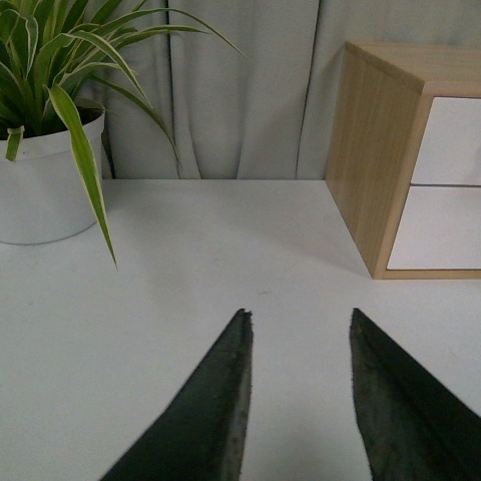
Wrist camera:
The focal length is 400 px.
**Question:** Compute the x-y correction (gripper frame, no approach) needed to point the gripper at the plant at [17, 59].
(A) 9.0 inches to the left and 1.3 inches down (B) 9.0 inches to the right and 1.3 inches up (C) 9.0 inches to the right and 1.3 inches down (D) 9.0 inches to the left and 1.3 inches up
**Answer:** (D) 9.0 inches to the left and 1.3 inches up

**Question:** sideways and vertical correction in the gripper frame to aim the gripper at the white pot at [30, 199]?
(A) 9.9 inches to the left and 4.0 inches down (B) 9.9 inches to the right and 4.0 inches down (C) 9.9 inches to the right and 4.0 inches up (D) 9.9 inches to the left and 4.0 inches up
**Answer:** (A) 9.9 inches to the left and 4.0 inches down

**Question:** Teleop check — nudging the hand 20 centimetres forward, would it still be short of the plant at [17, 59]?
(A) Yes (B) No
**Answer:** (A) Yes

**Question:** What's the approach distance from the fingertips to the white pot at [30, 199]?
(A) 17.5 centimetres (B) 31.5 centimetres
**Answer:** (B) 31.5 centimetres

